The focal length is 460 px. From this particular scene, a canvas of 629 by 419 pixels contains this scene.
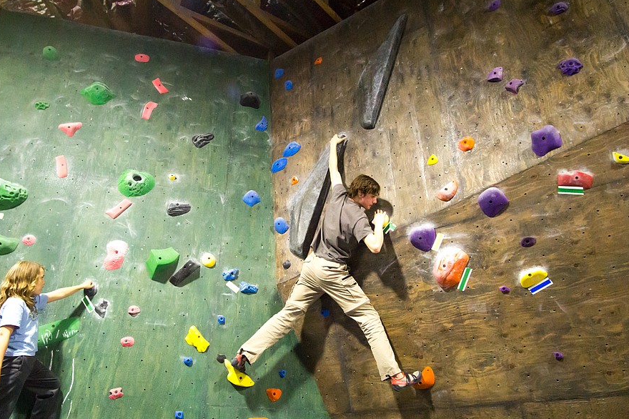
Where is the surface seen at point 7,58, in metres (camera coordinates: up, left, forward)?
(1.19, 2.44, 3.60)

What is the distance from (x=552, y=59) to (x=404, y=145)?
3.22ft

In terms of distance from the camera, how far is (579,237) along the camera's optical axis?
2394 mm

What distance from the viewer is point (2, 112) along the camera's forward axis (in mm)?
3366

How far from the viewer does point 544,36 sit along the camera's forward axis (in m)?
2.85

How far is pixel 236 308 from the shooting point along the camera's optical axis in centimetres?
330

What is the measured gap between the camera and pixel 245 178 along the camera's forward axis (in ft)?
12.5

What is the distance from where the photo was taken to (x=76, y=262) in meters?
3.06

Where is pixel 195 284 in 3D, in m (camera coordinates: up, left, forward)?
(-0.53, 0.85, 3.27)

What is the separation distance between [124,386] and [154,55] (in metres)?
2.78

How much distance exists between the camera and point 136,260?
319 centimetres

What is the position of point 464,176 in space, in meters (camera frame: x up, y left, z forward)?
(0.19, -0.89, 2.81)

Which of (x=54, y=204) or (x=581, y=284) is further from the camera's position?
(x=54, y=204)

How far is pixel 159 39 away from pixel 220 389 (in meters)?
3.07

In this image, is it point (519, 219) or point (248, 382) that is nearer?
point (519, 219)

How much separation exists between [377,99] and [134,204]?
1950 millimetres

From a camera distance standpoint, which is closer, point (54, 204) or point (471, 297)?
point (471, 297)

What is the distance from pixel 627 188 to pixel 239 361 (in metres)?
2.34

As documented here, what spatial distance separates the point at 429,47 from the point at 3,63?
129 inches

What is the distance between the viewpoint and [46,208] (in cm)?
316

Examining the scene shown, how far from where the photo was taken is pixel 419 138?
3.13m
